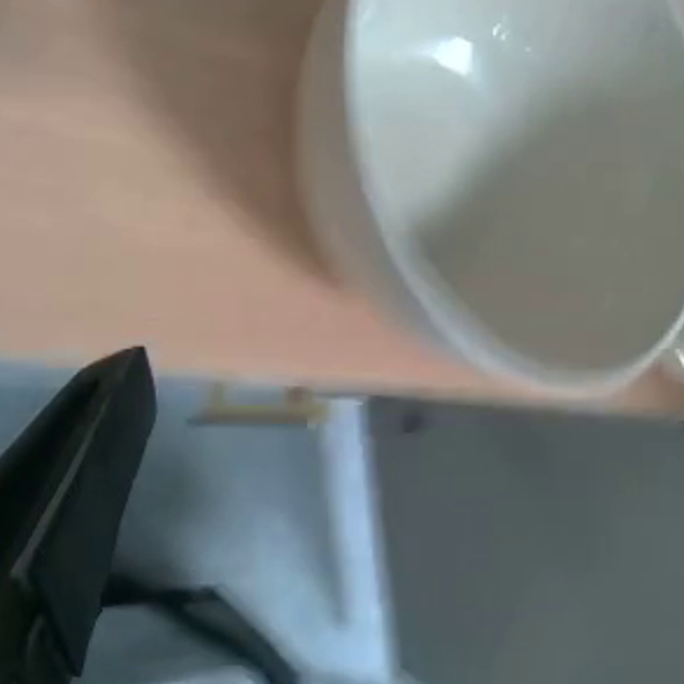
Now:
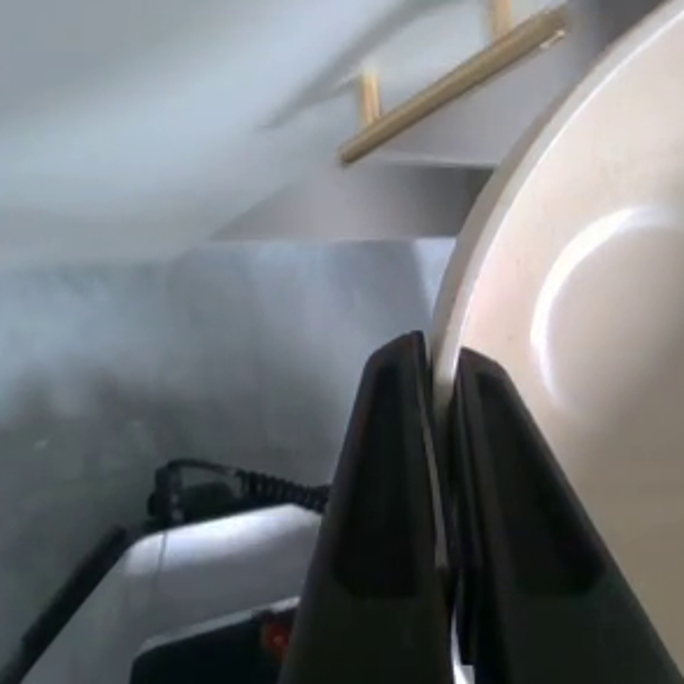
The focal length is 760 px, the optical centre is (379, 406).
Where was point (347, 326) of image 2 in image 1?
[236, 439]
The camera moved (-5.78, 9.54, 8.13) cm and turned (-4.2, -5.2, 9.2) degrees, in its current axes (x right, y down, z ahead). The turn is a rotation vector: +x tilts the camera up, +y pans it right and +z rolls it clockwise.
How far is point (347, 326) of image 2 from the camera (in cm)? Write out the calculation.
Match in image 1: (236, 439)
Lens distortion: small
Without the rotation = (236, 439) rotated by (4.2, 5.2, -9.2) degrees = (309, 400)
Shift in y = 400 - 326 = 74 px
Pixels from centre = 400 - 406 = -6 px
Depth = (focal length * move down - pixels from centre * move ahead) / shift = (760 * 9.54 - (-6) * 8.13) / 74 = (7250.4 - (-48.78)) / 74 = 7299.18 / 74 = 98.6 cm
